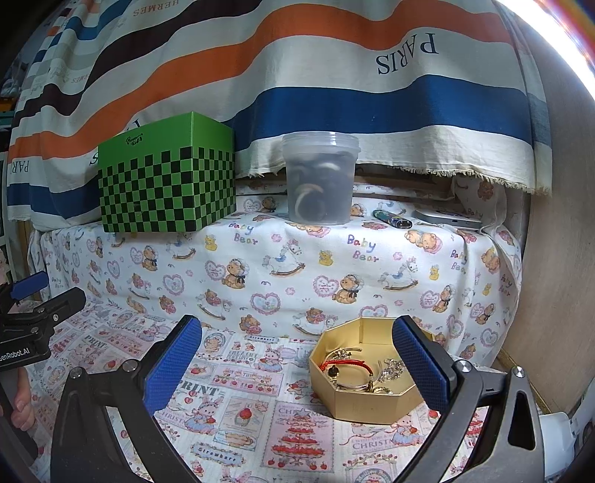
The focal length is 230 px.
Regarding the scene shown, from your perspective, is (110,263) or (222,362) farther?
(110,263)

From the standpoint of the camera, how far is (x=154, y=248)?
26.3 cm

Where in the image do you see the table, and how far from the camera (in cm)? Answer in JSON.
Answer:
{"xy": [242, 401], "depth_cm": 17.5}

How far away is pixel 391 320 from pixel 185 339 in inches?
8.75

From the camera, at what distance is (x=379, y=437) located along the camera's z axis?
0.130 m

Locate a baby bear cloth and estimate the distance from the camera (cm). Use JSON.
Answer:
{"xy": [335, 260], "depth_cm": 24.3}

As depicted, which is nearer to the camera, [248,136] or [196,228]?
[196,228]

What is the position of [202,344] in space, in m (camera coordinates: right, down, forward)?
(-0.120, 0.119, 0.252)

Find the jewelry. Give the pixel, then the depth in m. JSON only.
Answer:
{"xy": [365, 373], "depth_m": 0.205}

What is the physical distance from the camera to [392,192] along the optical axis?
1.073 ft

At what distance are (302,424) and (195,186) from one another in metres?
0.251

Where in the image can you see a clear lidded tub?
(319,178)

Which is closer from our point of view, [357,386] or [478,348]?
[357,386]

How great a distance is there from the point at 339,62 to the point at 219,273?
0.316 meters

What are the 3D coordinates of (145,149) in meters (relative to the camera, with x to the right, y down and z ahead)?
(-0.174, -0.115, 0.201)

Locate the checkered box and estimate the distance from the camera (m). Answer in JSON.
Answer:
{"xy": [167, 174], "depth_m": 0.210}

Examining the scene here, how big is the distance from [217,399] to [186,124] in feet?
0.904

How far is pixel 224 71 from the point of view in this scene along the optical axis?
273mm

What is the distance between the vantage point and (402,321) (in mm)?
96

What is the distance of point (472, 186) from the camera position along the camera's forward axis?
0.267 metres

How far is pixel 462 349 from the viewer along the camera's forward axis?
26.3cm

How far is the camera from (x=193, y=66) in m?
0.243

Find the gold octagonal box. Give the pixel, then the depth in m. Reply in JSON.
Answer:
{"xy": [365, 401], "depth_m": 0.140}
